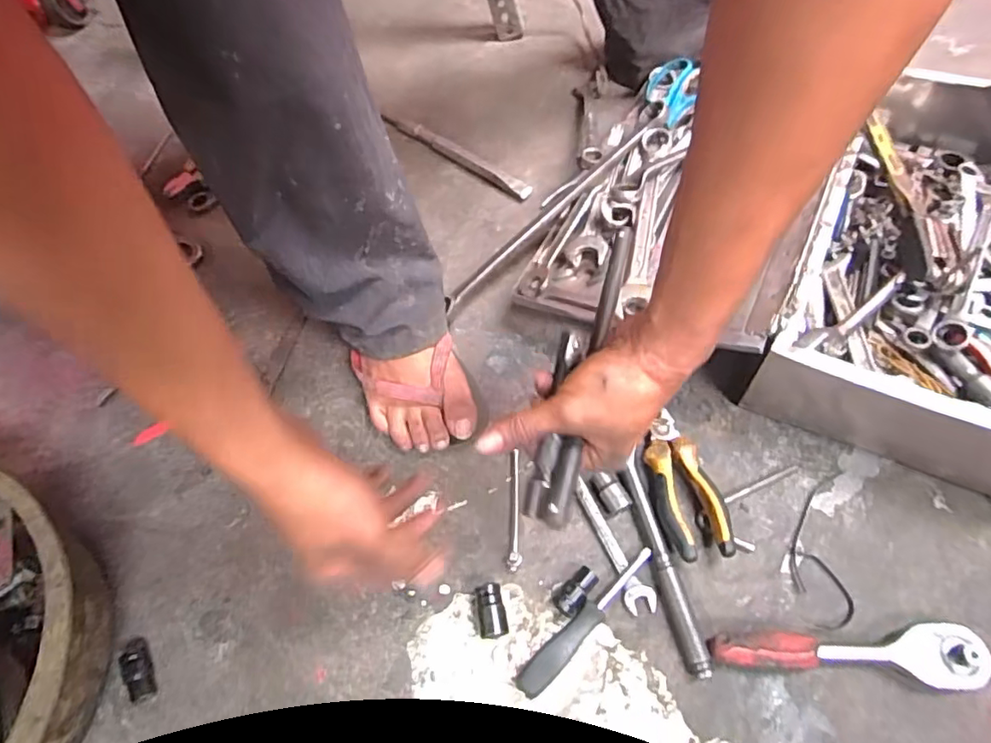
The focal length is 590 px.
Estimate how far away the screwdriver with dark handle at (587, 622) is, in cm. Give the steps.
Endpoints: (651, 551), (521, 691)
Actual span ≈ 15.6 cm
Span in the image = sqrt((651 - 521)^2 + (691 - 551)^2) = 191 px
Depth = focal length * actual span / span in the image = 590 * 15.6 / 191 = 48.2 cm
